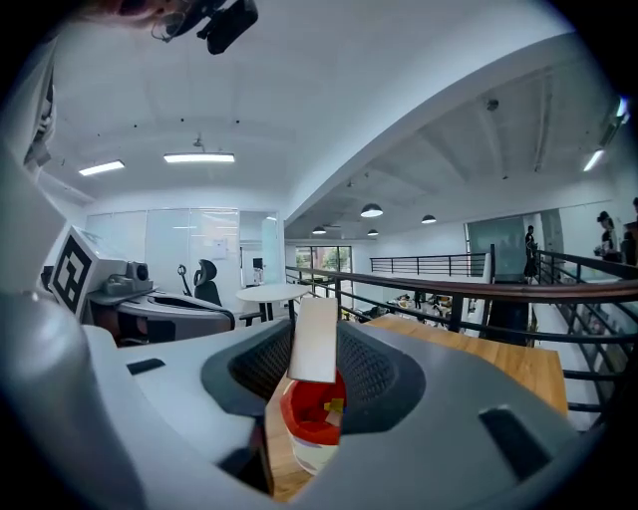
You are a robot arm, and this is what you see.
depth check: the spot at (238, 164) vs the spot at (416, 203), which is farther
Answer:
spot at (416, 203)
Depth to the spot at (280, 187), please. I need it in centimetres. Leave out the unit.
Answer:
367
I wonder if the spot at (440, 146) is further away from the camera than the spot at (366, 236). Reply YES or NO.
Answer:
NO
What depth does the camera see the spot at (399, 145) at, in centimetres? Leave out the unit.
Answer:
287
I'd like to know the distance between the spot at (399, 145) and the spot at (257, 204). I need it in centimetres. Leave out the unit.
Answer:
369
